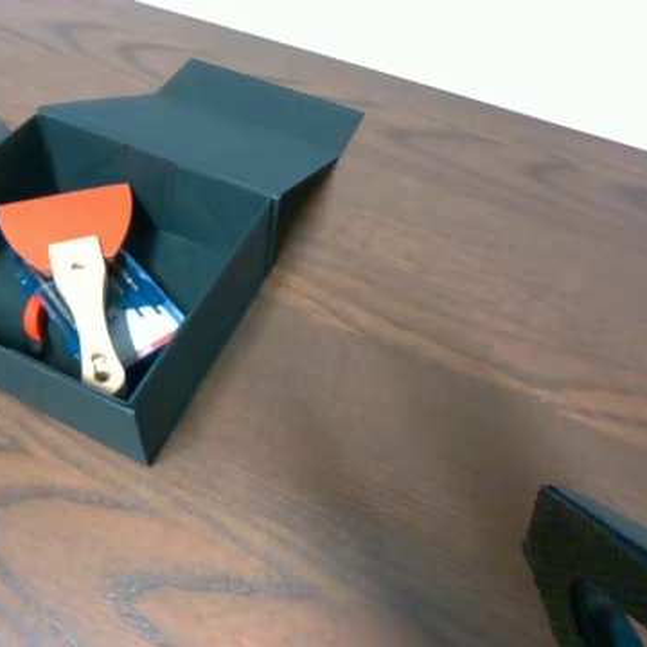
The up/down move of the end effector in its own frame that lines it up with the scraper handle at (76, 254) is 50 millimeters down.
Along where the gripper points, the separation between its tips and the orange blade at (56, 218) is 331 millimeters.
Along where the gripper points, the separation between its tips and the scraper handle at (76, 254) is 300 millimeters.
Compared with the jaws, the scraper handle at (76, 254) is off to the left.
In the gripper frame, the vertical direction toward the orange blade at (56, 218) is down.
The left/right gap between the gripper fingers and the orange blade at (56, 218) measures 135 millimeters left.
